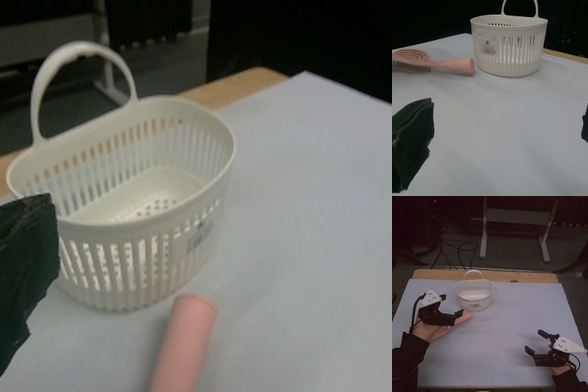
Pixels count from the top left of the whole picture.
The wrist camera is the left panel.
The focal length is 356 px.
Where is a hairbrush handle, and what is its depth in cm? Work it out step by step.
Pixel: (183, 343)
Opposite edges: (164, 340), (205, 352)
Span in the image = sqrt((205 - 164)**2 + (352 - 340)**2) = 43 px
Physical span ~ 2.6 cm
Depth = focal length * physical span / span in the image = 356 * 2.6 / 43 = 21.5 cm
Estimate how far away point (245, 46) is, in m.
1.217
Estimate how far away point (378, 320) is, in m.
0.267
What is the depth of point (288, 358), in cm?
24.2
